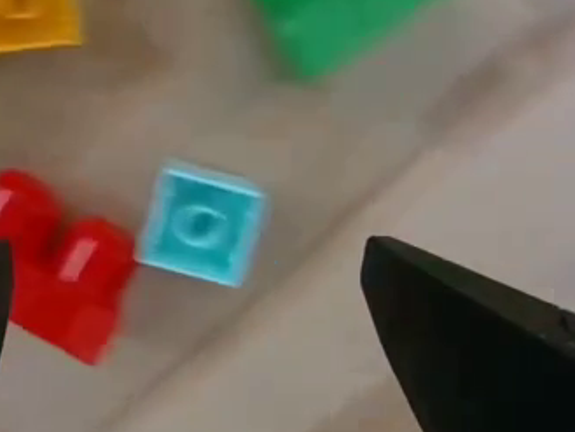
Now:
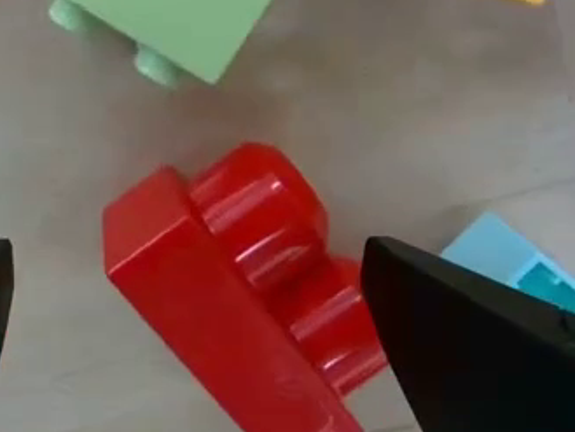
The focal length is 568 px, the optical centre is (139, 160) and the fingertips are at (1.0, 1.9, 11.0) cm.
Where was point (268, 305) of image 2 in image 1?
[37, 265]
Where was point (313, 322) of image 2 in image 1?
[72, 267]
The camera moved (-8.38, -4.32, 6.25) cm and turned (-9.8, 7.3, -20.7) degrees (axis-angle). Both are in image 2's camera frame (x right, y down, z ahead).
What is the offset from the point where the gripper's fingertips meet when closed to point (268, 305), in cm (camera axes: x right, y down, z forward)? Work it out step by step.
Match in image 1: (37, 265)
Lens distortion: small
Without the rotation = (37, 265) rotated by (9.8, -7.3, 20.7) degrees = (-51, 114)
Disparity in x = -51 - 268 = -319 px
Pixels from centre = -51 - 139 = -190 px
Depth = (focal length × move right - pixels from centre × move ahead) / disparity = (568 × (-8.38) - (-190) × 6.25) / (-319) = (-4759.84 - (-1187.5)) / (-319) = -3572.34 / (-319) = 11.2 cm
Right of the camera = (x - centre x) × depth / focal length = (268 - 139) × 11.2 / 568 = 2.5 cm
Down from the camera = (y - centre y) × depth / focal length = (305 - 160) × 11.2 / 568 = 2.9 cm
From the fingertips = (right, down, depth) - fingertips = (2.5, 2.9, 11.2) - (1.0, 1.9, 11.0) = (1.5, 1.0, 0.2) cm
Would closing now pinch that exact spot? yes
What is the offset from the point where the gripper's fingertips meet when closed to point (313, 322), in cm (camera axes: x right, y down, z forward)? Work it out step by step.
Match in image 1: (72, 267)
Lens distortion: small
Without the rotation = (72, 267) rotated by (9.8, -7.3, 20.7) degrees = (-17, 128)
Disparity in x = -17 - 313 = -330 px
Pixels from centre = -17 - 139 = -156 px
Depth = (focal length × move right - pixels from centre × move ahead) / disparity = (568 × (-8.38) - (-156) × 6.25) / (-330) = (-4759.84 - (-975)) / (-330) = -3784.84 / (-330) = 11.5 cm
Right of the camera = (x - centre x) × depth / focal length = (313 - 139) × 11.5 / 568 = 3.5 cm
Down from the camera = (y - centre y) × depth / focal length = (322 - 160) × 11.5 / 568 = 3.3 cm
From the fingertips = (right, down, depth) - fingertips = (3.5, 3.3, 11.5) - (1.0, 1.9, 11.0) = (2.5, 1.4, 0.5) cm
Would closing now pinch that exact spot? maybe
